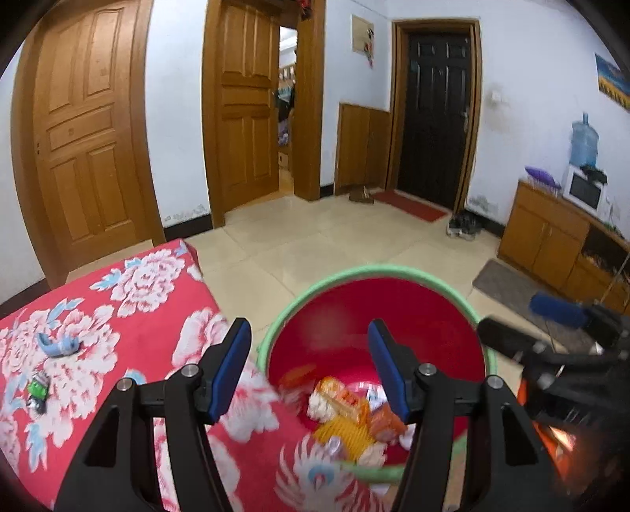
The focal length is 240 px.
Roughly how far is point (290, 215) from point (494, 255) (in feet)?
5.139

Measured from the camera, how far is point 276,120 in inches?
76.36

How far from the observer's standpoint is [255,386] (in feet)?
0.510

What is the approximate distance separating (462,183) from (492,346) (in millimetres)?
2230

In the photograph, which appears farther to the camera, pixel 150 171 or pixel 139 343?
pixel 150 171

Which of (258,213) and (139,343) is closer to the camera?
(139,343)

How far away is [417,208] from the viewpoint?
206.6cm

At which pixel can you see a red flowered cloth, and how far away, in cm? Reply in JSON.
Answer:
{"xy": [130, 299], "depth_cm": 22.1}

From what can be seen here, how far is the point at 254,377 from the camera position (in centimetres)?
16.1

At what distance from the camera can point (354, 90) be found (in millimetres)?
1735

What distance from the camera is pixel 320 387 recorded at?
355 mm

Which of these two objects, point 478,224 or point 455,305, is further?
point 478,224

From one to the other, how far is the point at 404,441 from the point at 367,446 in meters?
0.055

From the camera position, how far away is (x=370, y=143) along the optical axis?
210.4 centimetres

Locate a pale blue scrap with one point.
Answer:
(59,345)

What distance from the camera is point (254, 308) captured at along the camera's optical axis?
0.987 meters

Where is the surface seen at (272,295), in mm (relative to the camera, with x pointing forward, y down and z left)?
(1061, 158, 176)

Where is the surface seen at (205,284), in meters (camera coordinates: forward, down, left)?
(0.255, 0.028, 0.121)

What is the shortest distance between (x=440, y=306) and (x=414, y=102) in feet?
8.339
